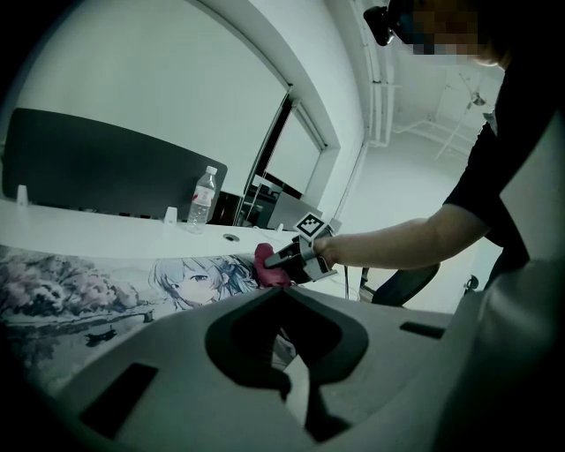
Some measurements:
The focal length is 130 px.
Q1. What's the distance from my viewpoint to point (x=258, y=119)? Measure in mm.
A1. 653 millimetres

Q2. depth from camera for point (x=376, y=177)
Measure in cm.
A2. 215 centimetres

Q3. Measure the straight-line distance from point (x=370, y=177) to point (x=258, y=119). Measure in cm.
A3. 240 centimetres

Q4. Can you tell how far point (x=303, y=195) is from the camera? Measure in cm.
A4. 152 centimetres

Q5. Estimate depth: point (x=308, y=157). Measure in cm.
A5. 129 centimetres

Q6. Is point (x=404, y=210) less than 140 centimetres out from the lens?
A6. no

